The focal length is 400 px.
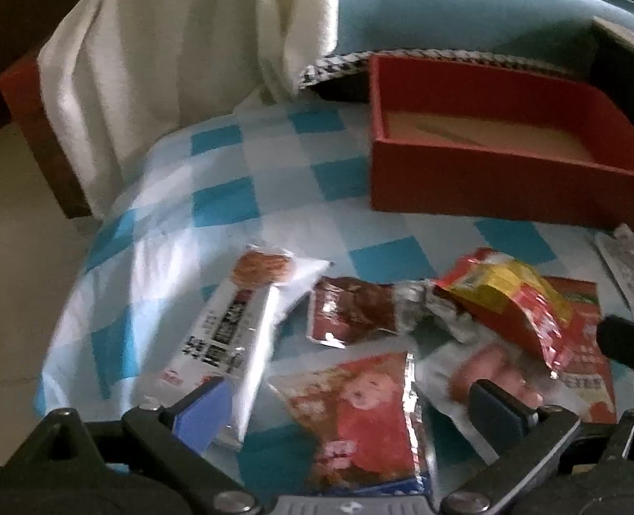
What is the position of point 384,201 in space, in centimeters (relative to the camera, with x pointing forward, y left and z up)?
(32.1, -5.5, 4.6)

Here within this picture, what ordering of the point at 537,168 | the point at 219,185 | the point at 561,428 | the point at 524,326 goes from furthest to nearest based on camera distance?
the point at 219,185
the point at 537,168
the point at 524,326
the point at 561,428

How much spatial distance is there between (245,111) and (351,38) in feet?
0.488

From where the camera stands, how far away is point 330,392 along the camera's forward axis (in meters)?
0.206

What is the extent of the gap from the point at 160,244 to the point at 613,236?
0.403 meters

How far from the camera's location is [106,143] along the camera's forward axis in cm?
43.7

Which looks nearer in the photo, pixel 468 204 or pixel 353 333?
pixel 353 333

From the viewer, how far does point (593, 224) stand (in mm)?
308

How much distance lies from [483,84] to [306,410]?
39.4cm

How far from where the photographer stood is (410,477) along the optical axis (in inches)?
7.08

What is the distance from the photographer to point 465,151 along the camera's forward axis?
274 millimetres

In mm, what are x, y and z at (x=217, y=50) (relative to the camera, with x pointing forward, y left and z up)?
(393, 113, 231)

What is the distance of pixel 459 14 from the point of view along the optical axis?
1.225 feet

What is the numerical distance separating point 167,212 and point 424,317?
0.759 feet

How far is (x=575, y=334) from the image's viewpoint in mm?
229

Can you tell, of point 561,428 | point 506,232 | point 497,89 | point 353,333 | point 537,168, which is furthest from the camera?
point 497,89

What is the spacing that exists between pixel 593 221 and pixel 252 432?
0.336 m

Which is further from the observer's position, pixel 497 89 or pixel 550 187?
pixel 497 89

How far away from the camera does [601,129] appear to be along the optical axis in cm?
36.8

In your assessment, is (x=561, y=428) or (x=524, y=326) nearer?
(x=561, y=428)

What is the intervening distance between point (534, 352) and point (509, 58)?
380 mm

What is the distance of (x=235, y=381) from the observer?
0.217 meters

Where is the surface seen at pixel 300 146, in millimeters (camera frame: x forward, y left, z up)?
(393, 18, 112)
